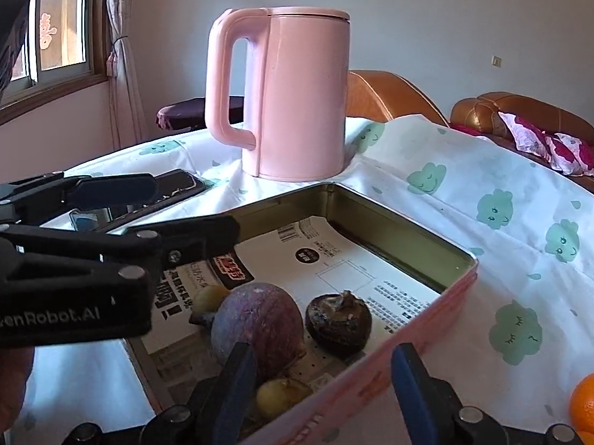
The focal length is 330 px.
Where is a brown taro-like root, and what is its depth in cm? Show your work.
Pixel: (337, 318)
Opposite edges: (315, 340), (365, 304)
Span in pixels = √((365 − 315)² + (340 − 304)²) = 62 px
Actual span ≈ 3.6 cm
Depth = focal length × actual span ÷ span in pixels = 330 × 3.6 ÷ 62 = 19.2 cm
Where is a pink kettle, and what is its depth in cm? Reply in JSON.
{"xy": [298, 57], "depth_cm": 30.8}
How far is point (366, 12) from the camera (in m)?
1.83
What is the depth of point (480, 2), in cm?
180.8
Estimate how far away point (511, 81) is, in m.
2.25
